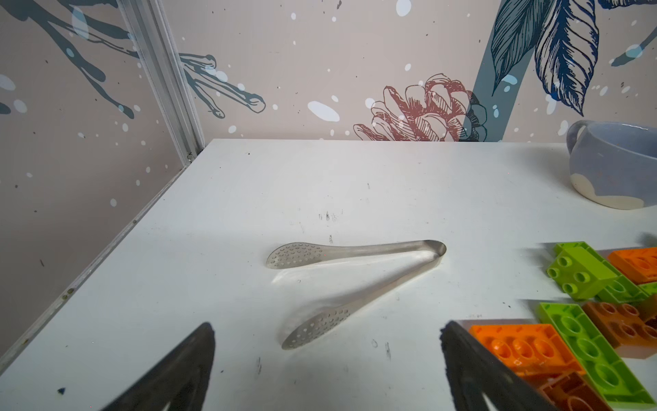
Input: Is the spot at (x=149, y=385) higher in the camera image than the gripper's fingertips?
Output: No.
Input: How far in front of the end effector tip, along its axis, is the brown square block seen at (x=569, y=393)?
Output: Roughly 2.5 centimeters ahead of the tips.
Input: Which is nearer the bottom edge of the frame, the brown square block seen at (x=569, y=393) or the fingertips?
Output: The brown square block seen at (x=569, y=393) is closer to the bottom edge than the fingertips.
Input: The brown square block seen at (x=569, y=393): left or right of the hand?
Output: Confirmed: right.
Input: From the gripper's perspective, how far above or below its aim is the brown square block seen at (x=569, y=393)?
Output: It's 9.8 centimeters down.
